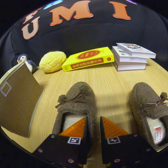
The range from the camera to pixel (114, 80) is 27cm.
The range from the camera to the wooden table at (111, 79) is 28cm.
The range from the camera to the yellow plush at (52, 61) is 36cm.
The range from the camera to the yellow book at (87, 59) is 33cm.
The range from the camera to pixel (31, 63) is 47cm.
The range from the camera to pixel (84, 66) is 36cm.
